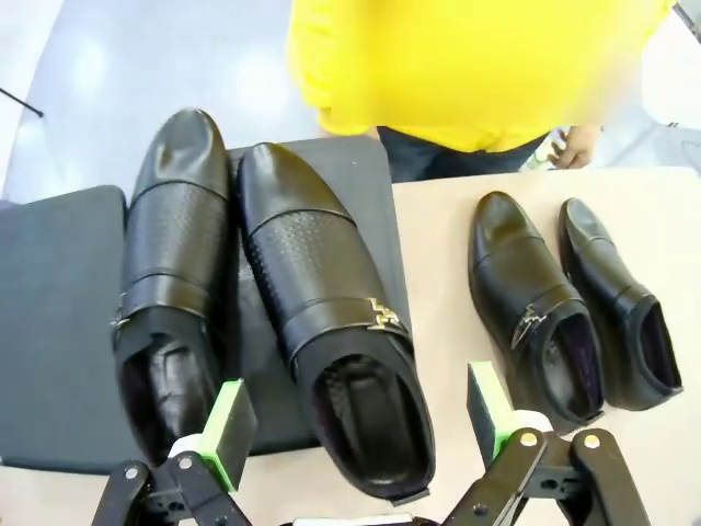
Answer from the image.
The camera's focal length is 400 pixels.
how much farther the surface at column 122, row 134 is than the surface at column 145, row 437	1.20 m
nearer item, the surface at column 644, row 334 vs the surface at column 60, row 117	the surface at column 644, row 334
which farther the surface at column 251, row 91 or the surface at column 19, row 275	the surface at column 251, row 91
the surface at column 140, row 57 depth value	1.53 m
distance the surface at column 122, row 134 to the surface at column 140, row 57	0.46 m
